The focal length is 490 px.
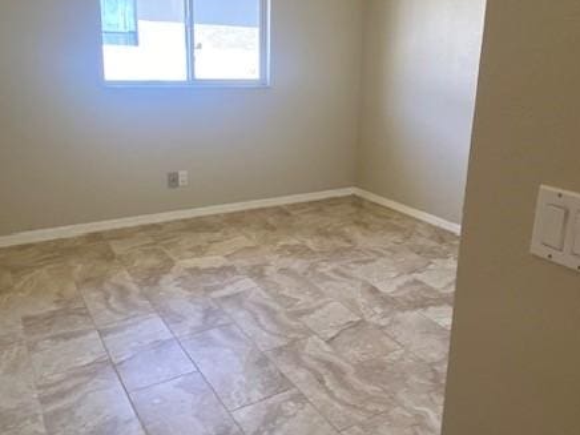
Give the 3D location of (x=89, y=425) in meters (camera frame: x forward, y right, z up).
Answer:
(1.88, -0.73, -0.76)

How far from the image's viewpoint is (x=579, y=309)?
0.70 metres

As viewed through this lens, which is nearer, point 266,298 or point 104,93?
point 266,298

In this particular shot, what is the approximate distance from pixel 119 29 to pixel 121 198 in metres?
1.27

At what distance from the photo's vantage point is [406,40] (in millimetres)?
4100

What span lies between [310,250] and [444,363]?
4.80 ft

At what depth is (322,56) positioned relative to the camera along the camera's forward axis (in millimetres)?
4391

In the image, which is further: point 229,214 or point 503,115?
point 229,214

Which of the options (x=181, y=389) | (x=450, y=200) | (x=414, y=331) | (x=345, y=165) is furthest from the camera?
(x=345, y=165)

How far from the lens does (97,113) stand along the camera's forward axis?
358cm

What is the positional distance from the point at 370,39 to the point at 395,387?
340cm

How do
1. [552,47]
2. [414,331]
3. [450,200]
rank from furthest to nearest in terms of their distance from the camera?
[450,200]
[414,331]
[552,47]

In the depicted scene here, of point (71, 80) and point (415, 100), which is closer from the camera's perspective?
point (71, 80)

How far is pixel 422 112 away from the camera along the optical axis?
4085 mm

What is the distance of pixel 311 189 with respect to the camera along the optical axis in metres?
4.75

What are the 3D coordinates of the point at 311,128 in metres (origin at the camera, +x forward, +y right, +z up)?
(4.55, 0.21, 0.85)

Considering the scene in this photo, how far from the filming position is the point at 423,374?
2.18 meters

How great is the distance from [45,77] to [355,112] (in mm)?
2713

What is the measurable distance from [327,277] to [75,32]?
240cm

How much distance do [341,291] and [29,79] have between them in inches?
99.1

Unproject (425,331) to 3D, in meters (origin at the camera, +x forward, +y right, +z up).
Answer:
(2.50, 0.69, -0.58)

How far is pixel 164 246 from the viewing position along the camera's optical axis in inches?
140

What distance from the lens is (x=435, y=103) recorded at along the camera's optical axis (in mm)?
3953
